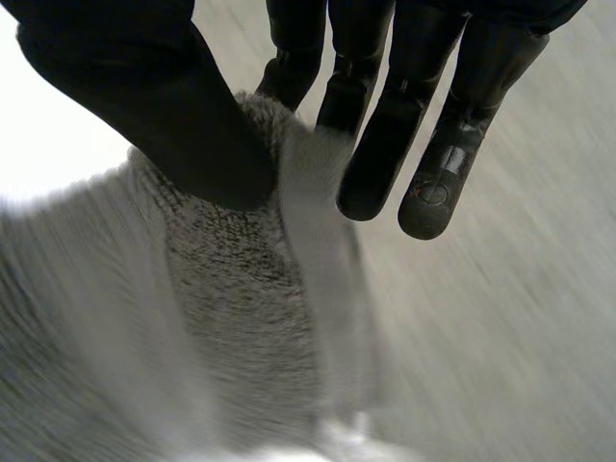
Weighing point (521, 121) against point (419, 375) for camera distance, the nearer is point (521, 121).
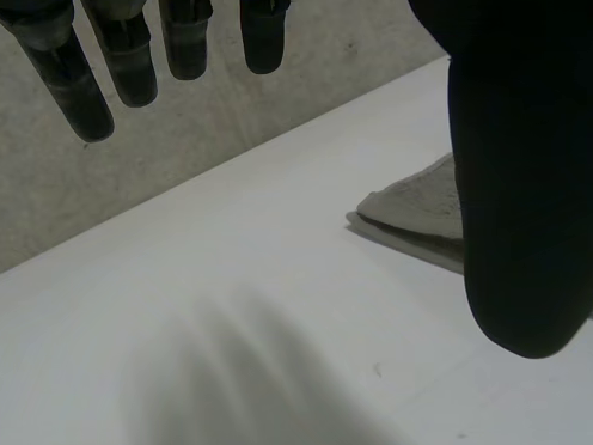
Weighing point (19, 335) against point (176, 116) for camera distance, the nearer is point (19, 335).
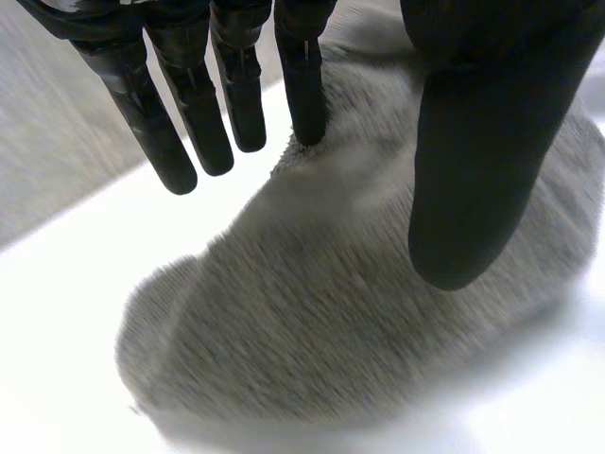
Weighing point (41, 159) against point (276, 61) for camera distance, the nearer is point (41, 159).
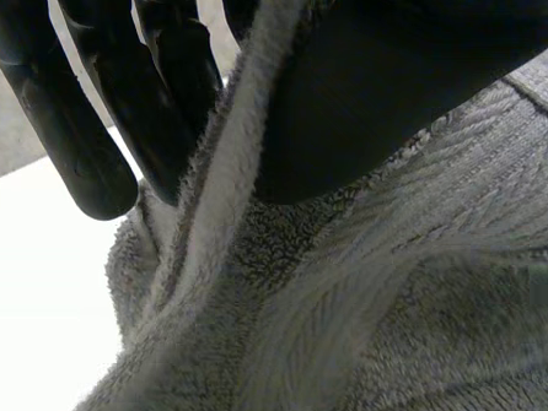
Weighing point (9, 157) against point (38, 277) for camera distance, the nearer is point (38, 277).
